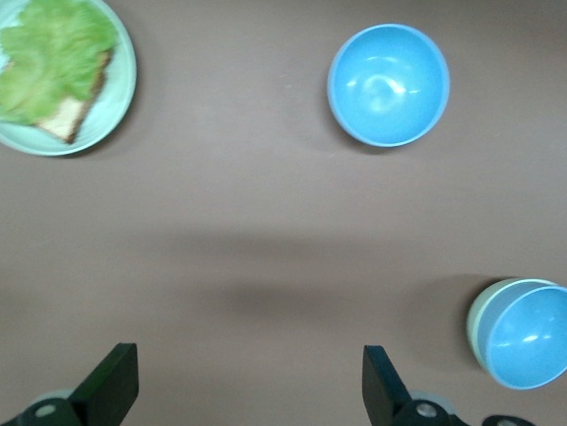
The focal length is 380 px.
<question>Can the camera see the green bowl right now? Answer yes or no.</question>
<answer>Yes.</answer>
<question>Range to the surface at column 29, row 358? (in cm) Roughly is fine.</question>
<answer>Roughly 49cm.</answer>
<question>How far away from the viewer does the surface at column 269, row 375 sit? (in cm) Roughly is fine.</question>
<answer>Roughly 51cm.</answer>
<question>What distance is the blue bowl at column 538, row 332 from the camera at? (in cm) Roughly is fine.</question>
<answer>Roughly 51cm.</answer>
